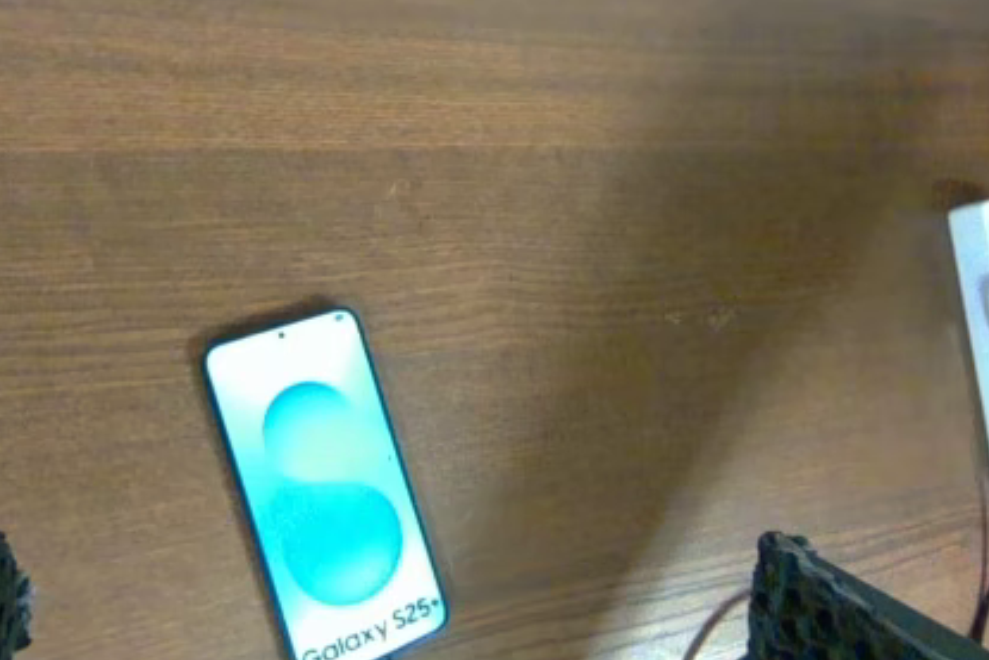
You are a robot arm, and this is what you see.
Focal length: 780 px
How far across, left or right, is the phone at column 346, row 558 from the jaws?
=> 0.024 m to the left
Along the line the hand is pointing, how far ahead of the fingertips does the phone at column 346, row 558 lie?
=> approximately 0.192 m
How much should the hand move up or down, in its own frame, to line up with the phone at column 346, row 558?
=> 0.183 m down
